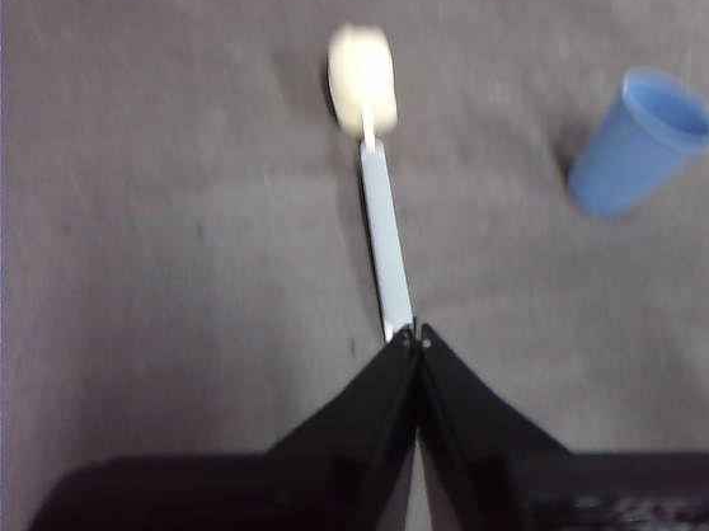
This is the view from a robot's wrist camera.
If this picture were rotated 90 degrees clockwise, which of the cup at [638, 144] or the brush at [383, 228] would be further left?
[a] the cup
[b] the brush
b
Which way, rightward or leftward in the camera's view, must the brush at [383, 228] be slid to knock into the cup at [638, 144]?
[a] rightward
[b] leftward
a
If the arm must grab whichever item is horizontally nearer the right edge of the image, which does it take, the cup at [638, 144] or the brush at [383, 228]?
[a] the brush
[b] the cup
b
